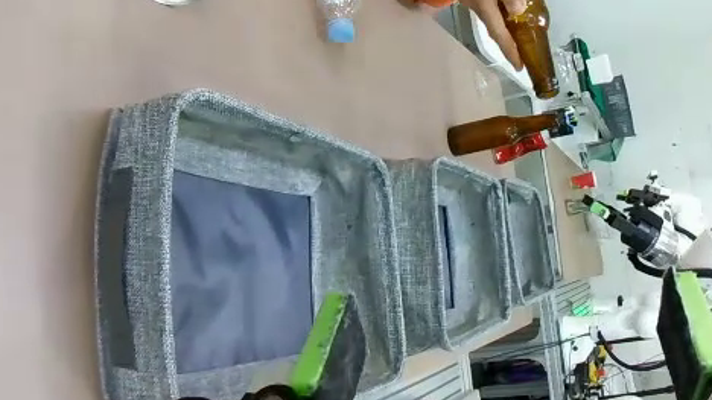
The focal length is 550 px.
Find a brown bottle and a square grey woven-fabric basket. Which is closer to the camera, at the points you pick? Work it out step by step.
Brown bottle: pixel (499, 131), depth ≈ 91.2 cm
Square grey woven-fabric basket: pixel (198, 133), depth ≈ 40.6 cm
Compare the depths: 40.6 < 91.2
Closer: square grey woven-fabric basket
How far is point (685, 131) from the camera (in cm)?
326.0
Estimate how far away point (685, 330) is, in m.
0.11
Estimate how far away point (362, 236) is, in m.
0.55
